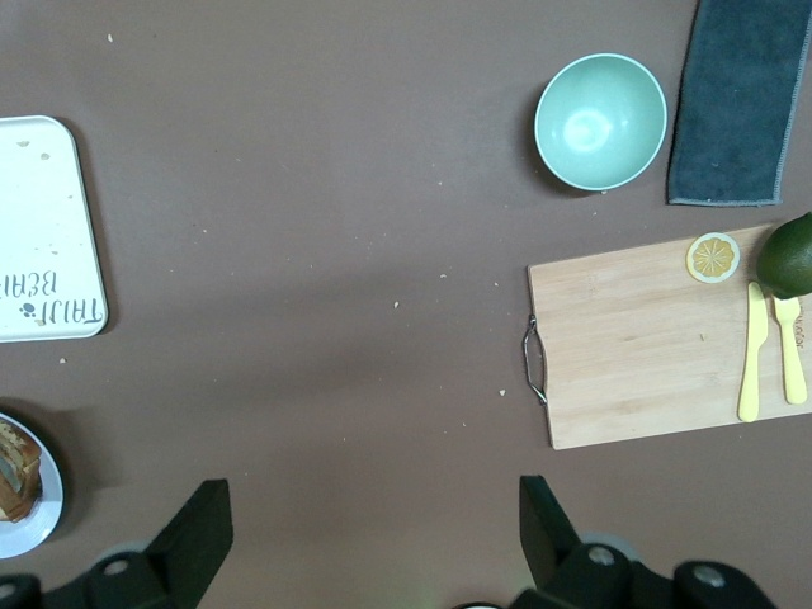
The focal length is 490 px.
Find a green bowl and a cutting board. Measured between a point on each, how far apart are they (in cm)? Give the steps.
Green bowl: at (602, 114), depth ≈ 53.4 cm
Cutting board: at (643, 341), depth ≈ 58.4 cm
Gap across the image ≈ 26.2 cm
Depth gap = 58.4 - 53.4 = 5.0 cm
Total distance = √(gap across the image² + depth gap²) = √(26.2² + 5.0²) = 26.7 cm
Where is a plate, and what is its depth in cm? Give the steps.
Pixel: (52, 294)
Edge pixels: (53, 119), (53, 338)
Apparent span = 338 - 119 = 219 px
Real span ≈ 26.6 cm
Distance = focal length × real span / apparent span = 490 × 26.6 / 219 = 59.5 cm
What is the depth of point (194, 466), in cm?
65.4
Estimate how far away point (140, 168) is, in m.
0.579
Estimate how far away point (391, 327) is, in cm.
60.5
